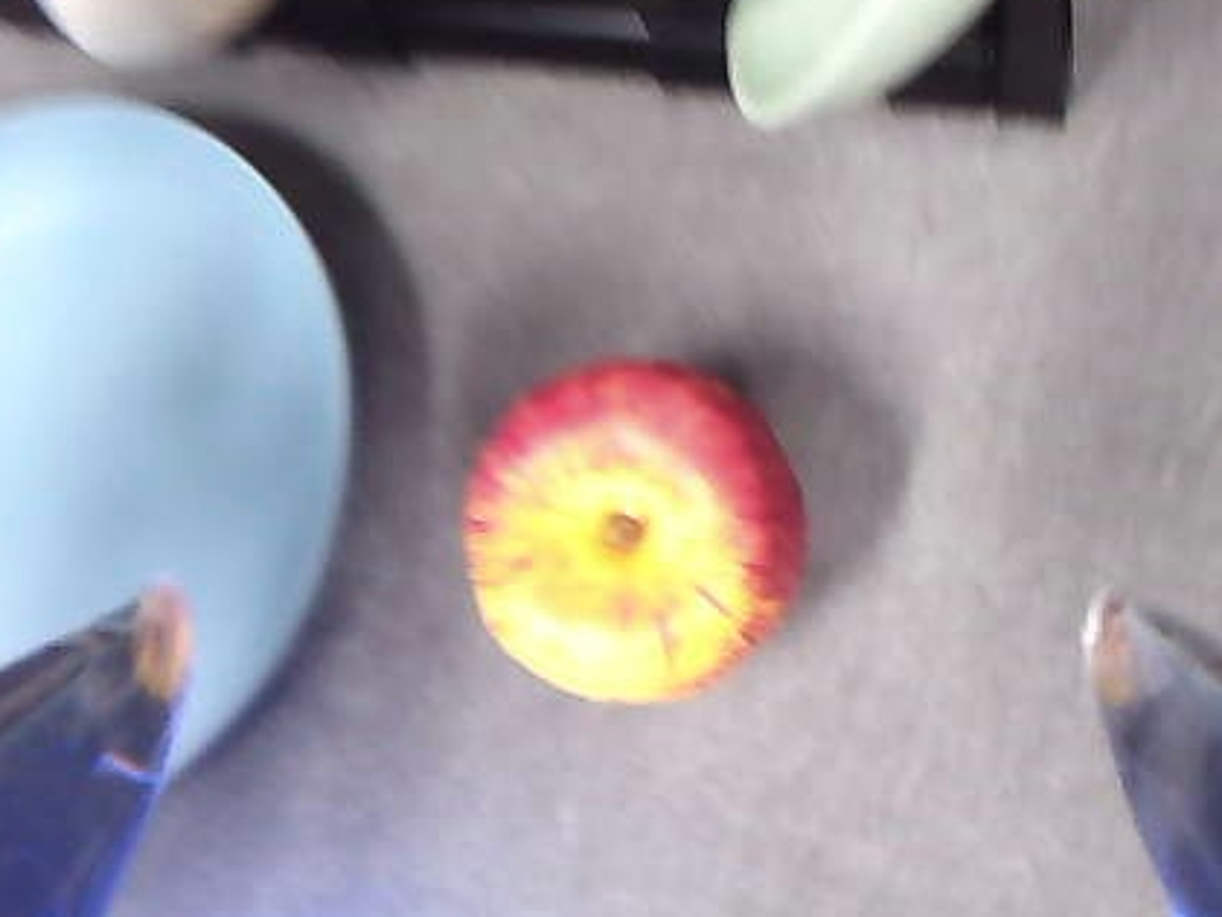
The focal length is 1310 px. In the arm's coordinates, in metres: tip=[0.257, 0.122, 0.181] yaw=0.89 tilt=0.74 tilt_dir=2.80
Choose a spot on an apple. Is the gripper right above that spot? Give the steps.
Apple: at (635, 513)
Going straight down, the gripper lands at: (865, 723)
Offset right in the image ≈ -0.037 m
Offset up in the image ≈ 0.037 m
Image right, in the arm's axes = (cos(yaw), sin(yaw)) = (cos(0.89), sin(0.89)) = (0.629, 0.777)
Image up, in the arm's axes = (-sin(yaw), cos(yaw)) = (-0.777, 0.629)
Move = offset right * image right + offset up * image up = -0.037 * (0.629, 0.777) + 0.037 * (-0.777, 0.629) = (-0.052, -0.005) m
New position = tip + move = (0.257, 0.122) + (-0.052, -0.005) = (0.205, 0.117) m
Length of the move = sqrt((-0.052)^2 + (-0.005)^2) = 0.052 m
Lined up (within 0.02 m)? 0.052 >= 0.02, so no
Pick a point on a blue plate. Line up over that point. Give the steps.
Blue plate: at (48, 388)
Going straight down, the gripper lands at: (865, 723)
Offset right in the image ≈ -0.228 m
Offset up in the image ≈ 0.093 m
Image right, in the arm's axes = (cos(yaw), sin(yaw)) = (cos(0.89), sin(0.89)) = (0.629, 0.777)
Image up, in the arm's axes = (-sin(yaw), cos(yaw)) = (-0.777, 0.629)
Move = offset right * image right + offset up * image up = -0.228 * (0.629, 0.777) + 0.093 * (-0.777, 0.629) = (-0.216, -0.119) m
New position = tip + move = (0.257, 0.122) + (-0.216, -0.119) = (0.041, 0.003) m
Length of the move = sqrt((-0.216)^2 + (-0.119)^2) = 0.247 m
Already lined up (within 0.02 m)? 0.247 >= 0.02, so no
